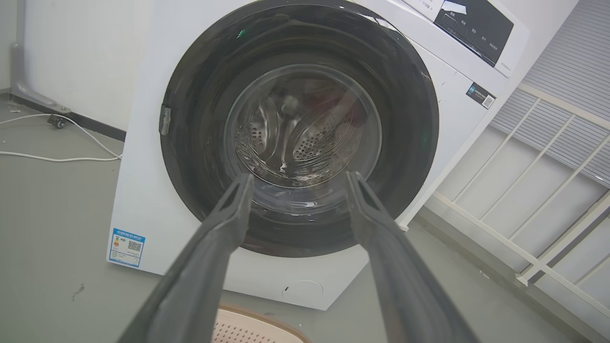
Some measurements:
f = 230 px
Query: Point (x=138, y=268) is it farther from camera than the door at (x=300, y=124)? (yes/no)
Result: Yes
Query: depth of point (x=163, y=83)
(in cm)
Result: Approximately 37.8 centimetres.
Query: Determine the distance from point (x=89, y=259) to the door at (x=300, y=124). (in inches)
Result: About 24.1 inches apart.
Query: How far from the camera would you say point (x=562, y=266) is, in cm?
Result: About 145.0 centimetres.
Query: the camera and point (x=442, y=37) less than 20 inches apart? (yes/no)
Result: Yes
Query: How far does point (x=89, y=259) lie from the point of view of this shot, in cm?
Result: Somewhere near 55.6 centimetres.
